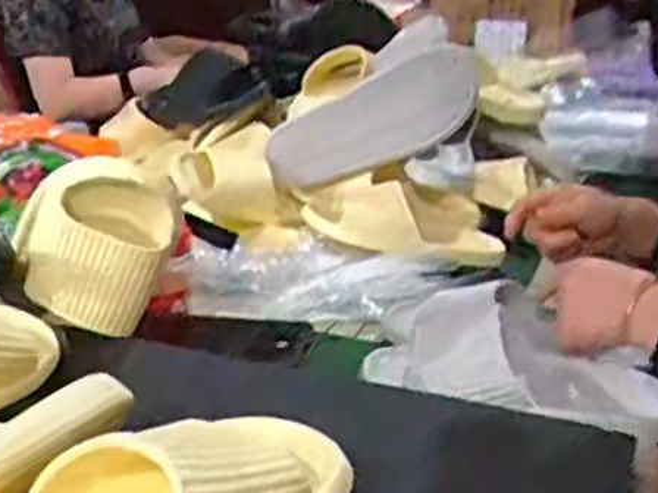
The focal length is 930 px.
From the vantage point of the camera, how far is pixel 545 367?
860 millimetres

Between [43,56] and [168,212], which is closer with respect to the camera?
[168,212]

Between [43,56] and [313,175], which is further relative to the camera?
[43,56]

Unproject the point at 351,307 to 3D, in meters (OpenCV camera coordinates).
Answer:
(0.024, 0.065, 1.003)

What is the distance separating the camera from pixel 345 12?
4.953 feet

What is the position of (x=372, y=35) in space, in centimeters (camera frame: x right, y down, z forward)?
(6.7, -32.9, 146.0)

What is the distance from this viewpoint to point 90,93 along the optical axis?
2204 mm

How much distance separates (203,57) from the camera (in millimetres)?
1442

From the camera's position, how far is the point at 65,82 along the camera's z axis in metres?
2.187

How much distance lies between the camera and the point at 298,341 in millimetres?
767

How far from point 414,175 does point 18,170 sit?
59.7 cm

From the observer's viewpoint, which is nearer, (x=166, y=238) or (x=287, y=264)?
(x=166, y=238)

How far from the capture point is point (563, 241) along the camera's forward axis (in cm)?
96.9

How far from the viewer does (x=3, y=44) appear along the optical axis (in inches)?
86.96

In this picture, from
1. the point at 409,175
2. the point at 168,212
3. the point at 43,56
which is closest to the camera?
the point at 168,212

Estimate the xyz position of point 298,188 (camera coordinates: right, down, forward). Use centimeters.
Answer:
(-4.4, -8.4, 135.5)

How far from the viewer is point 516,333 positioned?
89.0 centimetres

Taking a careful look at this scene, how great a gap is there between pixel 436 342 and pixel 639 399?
18.2cm

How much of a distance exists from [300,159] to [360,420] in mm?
715

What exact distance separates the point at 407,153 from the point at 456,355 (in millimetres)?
486

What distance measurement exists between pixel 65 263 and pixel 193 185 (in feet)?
1.669

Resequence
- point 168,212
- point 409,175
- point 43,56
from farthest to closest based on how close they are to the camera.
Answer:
point 43,56, point 409,175, point 168,212

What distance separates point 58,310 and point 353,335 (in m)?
0.370
